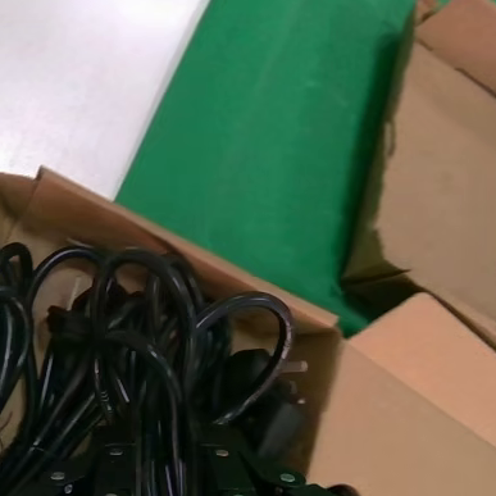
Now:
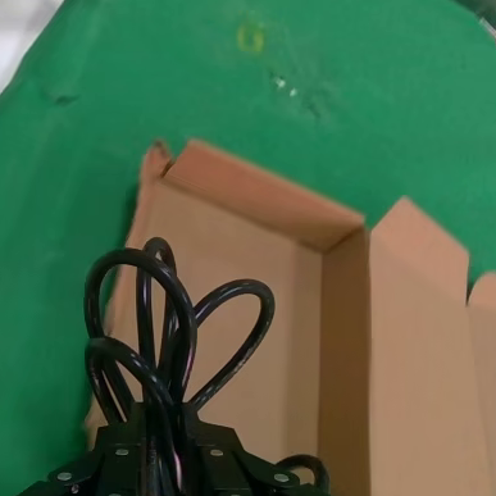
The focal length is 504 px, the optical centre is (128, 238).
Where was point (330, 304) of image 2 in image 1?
out of view
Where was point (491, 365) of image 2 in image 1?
out of view
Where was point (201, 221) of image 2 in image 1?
[442, 82]
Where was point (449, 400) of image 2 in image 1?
out of view
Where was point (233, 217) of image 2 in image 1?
[471, 85]
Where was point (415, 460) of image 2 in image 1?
out of view
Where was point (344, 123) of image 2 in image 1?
out of view
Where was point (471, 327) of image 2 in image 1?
out of view
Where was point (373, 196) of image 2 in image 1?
out of view
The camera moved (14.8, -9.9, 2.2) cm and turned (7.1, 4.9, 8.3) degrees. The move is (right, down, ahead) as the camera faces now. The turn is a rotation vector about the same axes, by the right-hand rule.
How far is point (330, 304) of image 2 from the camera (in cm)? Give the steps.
In image 1: out of view, so can't triangulate
Estimated depth ≈ 43.9 cm
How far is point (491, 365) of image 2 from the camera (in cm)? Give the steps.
In image 1: out of view, so can't triangulate
Estimated depth ≈ 48.4 cm
